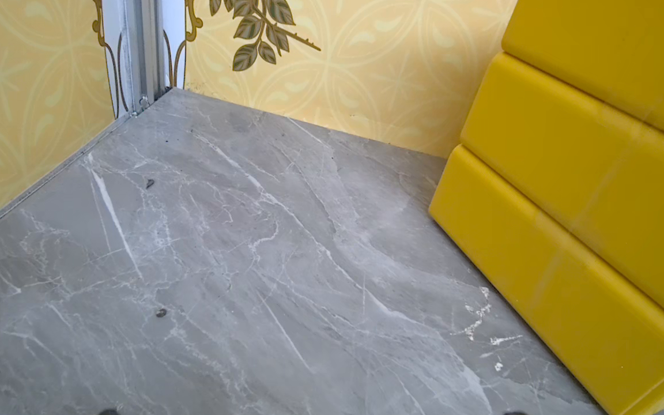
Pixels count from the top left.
the spot at (x=124, y=166) camera range	34 centimetres
the spot at (x=624, y=60) observed depth	23 centimetres
the spot at (x=630, y=349) camera range	24 centimetres
